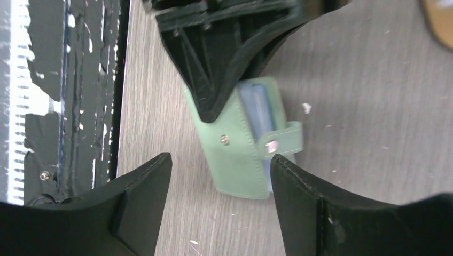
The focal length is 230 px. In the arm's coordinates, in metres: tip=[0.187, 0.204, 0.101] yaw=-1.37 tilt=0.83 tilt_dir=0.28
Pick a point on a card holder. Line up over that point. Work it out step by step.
Card holder: at (236, 151)
Where the gripper would land: (224, 150)
Gap right in the picture: about 0.010 m
Gap up in the picture: about 0.001 m
Picture right, in the arm's axes = (cos(yaw), sin(yaw)) = (cos(-1.37), sin(-1.37)) = (0.199, -0.980)
Picture up, in the arm's axes = (-sin(yaw), cos(yaw)) = (0.980, 0.199)
Move = gap right * picture right + gap up * picture up = 0.010 * (0.199, -0.980) + 0.001 * (0.980, 0.199) = (0.003, -0.010) m
Target = tip + move = (0.187, 0.204) + (0.003, -0.010) = (0.190, 0.194) m
Distance to move = sqrt(0.003^2 + (-0.010)^2) = 0.010 m
Already lined up (within 0.02 m)? 0.010 < 0.02, so yes
